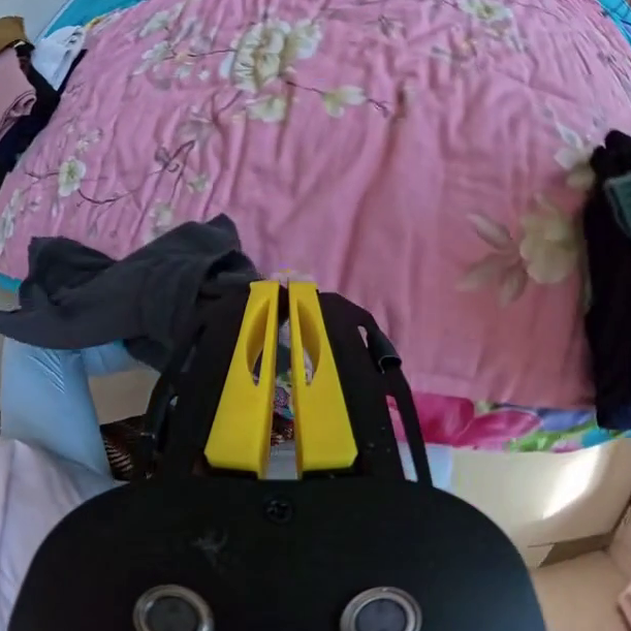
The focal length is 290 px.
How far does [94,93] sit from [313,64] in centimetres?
45.8

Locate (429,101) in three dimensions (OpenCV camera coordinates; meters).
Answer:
(0.131, -0.225, 0.248)

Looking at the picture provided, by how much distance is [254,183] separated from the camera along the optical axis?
28.3 centimetres

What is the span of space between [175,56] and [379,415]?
1.925 feet

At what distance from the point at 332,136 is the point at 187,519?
1.030 ft

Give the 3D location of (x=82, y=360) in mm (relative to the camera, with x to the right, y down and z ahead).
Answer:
(-462, 105, 459)

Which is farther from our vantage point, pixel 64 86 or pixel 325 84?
pixel 64 86

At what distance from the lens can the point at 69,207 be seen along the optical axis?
1.119 feet

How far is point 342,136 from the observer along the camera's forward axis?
0.855ft

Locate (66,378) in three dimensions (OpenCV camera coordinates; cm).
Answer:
(-42.9, 12.5, 38.4)

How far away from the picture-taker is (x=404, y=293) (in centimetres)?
24.7

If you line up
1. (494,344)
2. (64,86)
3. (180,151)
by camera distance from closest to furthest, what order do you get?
(494,344)
(180,151)
(64,86)

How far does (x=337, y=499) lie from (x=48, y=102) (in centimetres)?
83.8

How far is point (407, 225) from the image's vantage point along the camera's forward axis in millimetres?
248

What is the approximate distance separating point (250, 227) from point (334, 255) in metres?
0.093

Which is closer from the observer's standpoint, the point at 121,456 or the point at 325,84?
the point at 325,84

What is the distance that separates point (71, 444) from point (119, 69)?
683 millimetres

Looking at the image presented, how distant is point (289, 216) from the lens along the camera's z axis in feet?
0.888

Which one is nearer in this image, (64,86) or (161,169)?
(161,169)

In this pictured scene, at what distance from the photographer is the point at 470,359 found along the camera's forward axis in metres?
0.245

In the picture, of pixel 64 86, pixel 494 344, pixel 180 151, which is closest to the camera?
pixel 494 344

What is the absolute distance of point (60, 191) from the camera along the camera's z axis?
0.347 m

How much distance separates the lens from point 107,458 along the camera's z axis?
1.160 ft
